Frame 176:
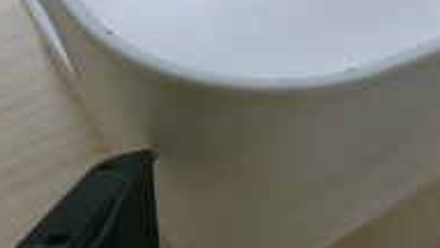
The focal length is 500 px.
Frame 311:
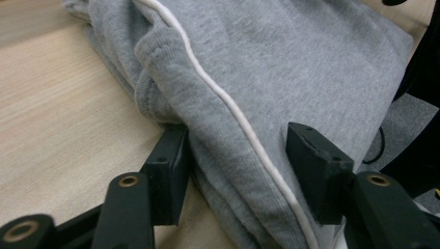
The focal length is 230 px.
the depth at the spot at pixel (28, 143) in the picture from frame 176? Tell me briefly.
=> 19.0 centimeters from the camera.
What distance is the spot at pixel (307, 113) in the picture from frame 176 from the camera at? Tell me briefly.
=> 7.6 centimeters.
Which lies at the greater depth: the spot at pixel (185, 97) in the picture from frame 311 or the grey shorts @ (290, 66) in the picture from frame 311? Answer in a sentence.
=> The farther one is the grey shorts @ (290, 66) in the picture from frame 311.
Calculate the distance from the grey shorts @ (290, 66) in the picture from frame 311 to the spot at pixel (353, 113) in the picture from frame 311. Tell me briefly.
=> approx 4.8 centimeters
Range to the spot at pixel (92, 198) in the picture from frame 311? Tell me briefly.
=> Roughly 9.5 centimeters.
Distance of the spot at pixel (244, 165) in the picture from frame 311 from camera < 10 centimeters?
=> Yes
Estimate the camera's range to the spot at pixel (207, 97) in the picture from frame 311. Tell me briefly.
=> Around 7.7 centimeters.
